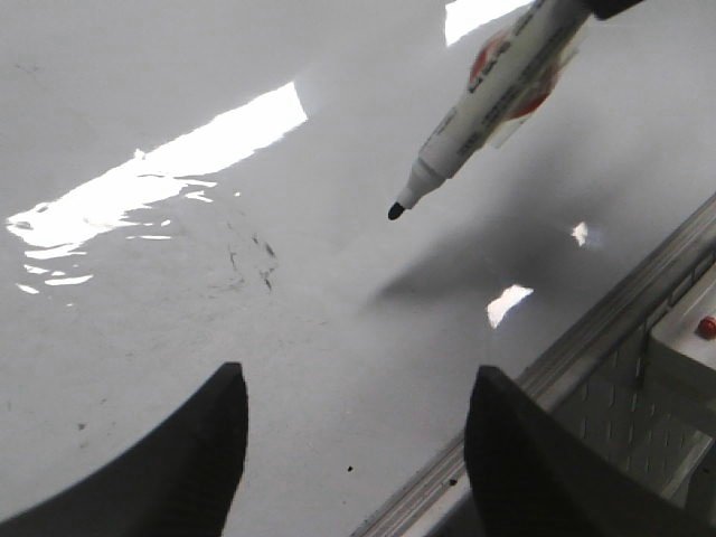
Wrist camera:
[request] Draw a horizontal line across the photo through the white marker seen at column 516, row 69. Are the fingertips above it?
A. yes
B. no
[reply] B. no
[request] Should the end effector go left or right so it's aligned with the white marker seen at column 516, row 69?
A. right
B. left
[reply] A. right
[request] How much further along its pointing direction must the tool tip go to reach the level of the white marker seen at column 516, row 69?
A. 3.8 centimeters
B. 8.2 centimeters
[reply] B. 8.2 centimeters
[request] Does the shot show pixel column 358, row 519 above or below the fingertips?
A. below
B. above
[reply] A. below
